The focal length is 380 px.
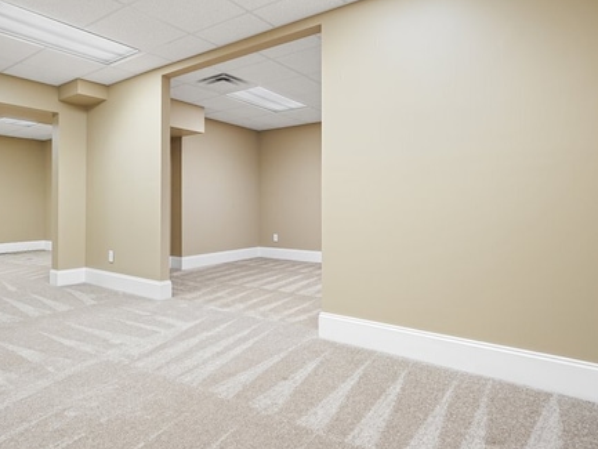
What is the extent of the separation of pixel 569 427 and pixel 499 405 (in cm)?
28

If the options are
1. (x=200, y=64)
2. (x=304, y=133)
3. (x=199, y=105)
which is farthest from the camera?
(x=304, y=133)

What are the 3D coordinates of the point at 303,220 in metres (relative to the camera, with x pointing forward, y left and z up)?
(7.52, -0.03, 0.09)

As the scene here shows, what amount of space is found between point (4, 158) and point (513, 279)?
31.5 ft

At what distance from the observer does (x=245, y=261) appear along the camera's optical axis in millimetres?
7349

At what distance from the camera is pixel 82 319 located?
331cm

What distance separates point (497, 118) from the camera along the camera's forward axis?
252 cm

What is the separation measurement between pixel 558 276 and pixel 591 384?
1.89 ft

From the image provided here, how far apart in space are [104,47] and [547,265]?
161 inches

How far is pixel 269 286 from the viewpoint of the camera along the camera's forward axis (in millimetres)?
5077

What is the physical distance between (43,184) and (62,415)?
8563mm

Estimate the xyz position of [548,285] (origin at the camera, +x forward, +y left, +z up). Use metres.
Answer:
(2.40, -1.39, -0.34)

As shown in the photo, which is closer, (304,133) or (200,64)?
(200,64)

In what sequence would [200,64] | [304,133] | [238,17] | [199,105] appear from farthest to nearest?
1. [304,133]
2. [199,105]
3. [200,64]
4. [238,17]

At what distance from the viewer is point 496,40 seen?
2.52 m

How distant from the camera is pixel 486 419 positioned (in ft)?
6.64

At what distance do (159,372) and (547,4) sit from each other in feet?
10.4

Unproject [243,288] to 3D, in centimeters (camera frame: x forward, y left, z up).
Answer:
(494, 75, -82)

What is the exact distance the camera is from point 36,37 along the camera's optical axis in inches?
129

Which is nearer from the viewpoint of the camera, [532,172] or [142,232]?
[532,172]

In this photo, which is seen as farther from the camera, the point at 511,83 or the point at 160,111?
the point at 160,111

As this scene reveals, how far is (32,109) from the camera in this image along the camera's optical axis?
171 inches

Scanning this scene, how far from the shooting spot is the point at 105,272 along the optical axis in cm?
469
